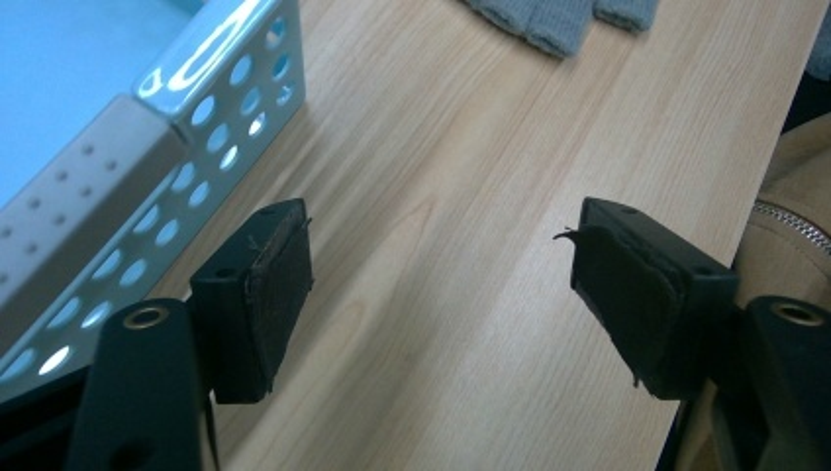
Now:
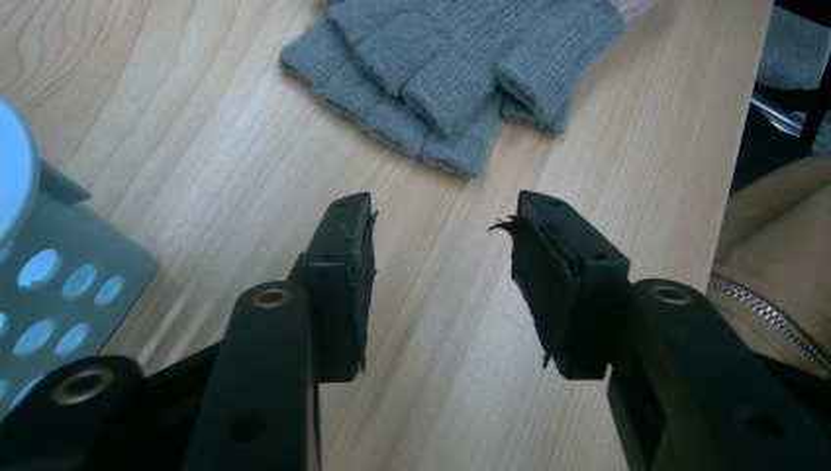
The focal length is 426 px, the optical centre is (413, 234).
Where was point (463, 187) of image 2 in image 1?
[557, 66]
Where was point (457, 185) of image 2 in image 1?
[552, 65]
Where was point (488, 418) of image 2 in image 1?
[569, 253]
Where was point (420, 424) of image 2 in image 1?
[513, 249]
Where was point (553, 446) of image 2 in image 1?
hidden
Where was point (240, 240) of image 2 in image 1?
[370, 87]
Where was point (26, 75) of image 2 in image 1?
out of view
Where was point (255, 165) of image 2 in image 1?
[383, 29]
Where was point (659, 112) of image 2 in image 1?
[733, 27]
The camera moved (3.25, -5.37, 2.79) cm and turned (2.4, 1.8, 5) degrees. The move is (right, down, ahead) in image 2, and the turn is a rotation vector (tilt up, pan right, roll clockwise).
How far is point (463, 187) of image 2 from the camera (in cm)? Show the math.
Match in image 1: (557, 66)
Lens distortion: small
Without the rotation = (557, 66) rotated by (-2.4, -1.8, -5) degrees = (526, 77)
Parallax in y = 77 − 187 = -110 px
Pixels from centre = 77 − 234 = -157 px
Depth = (focal length × move down − pixels from centre × move ahead) ÷ parallax = (426 × (-5.37) − (-157) × 2.79) ÷ (-110) = (-2287.62 − (-438.03)) ÷ (-110) = -1849.59 ÷ (-110) = 16.8 cm
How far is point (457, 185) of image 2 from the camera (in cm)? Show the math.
Match in image 1: (552, 65)
Lens distortion: small
Without the rotation = (552, 65) rotated by (-2.4, -1.8, -5) degrees = (521, 76)
Parallax in y = 76 − 185 = -109 px
Pixels from centre = 76 − 234 = -158 px
Depth = (focal length × move down − pixels from centre × move ahead) ÷ parallax = (426 × (-5.37) − (-158) × 2.79) ÷ (-109) = (-2287.62 − (-440.82)) ÷ (-109) = -1846.8 ÷ (-109) = 16.9 cm
